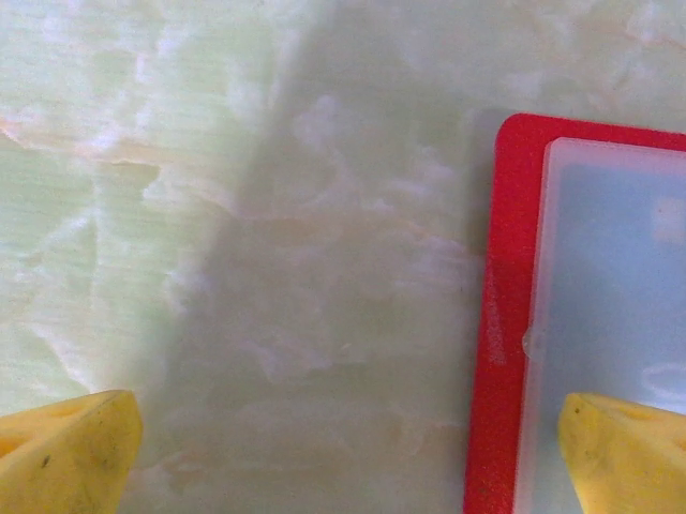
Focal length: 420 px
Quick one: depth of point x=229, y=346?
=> 101 mm from the camera.
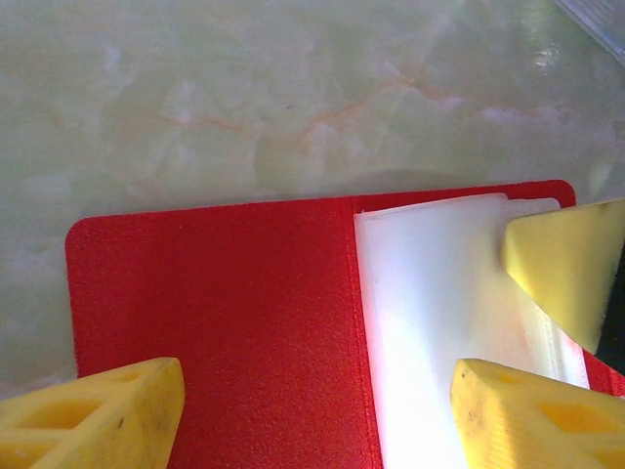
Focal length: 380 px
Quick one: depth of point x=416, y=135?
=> 125 mm from the camera.
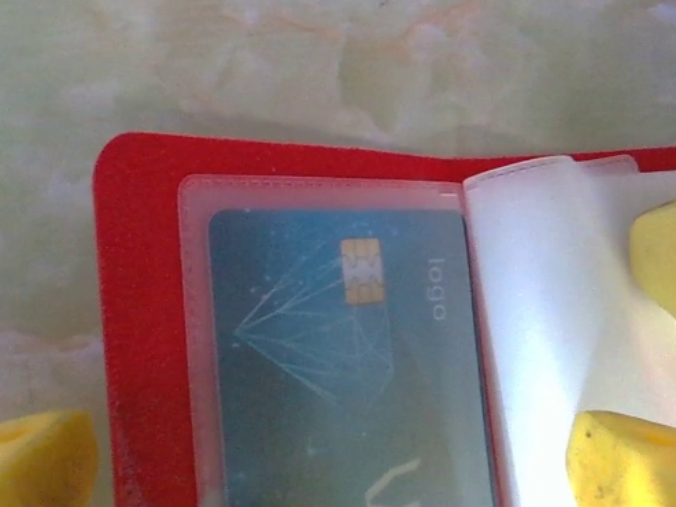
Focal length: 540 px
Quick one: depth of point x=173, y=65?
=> 107 mm from the camera.
